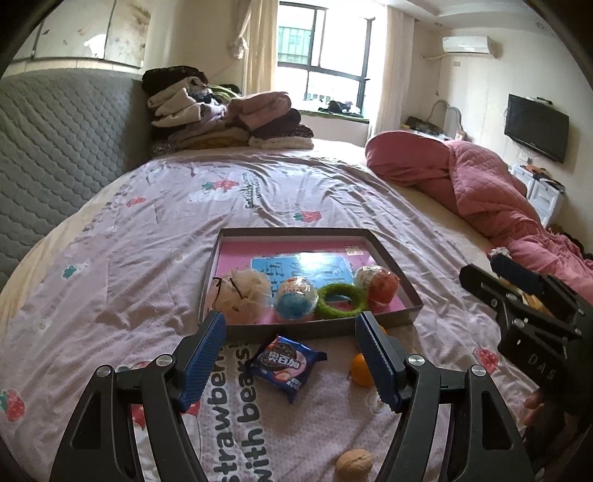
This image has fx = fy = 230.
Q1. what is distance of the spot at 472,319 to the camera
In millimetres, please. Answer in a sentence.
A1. Measured from the camera, the spot at 472,319 is 302 millimeters away.

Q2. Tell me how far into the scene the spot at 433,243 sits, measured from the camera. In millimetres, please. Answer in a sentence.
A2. Looking through the camera, the spot at 433,243 is about 497 millimeters away.

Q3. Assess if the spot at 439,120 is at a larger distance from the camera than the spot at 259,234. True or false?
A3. true

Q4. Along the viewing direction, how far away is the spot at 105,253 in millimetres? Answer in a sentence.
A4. The spot at 105,253 lies at roughly 350 millimeters from the camera.

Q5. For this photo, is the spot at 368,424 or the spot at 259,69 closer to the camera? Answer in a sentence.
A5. Between the spot at 259,69 and the spot at 368,424, the nearer to the camera turns out to be the spot at 368,424.

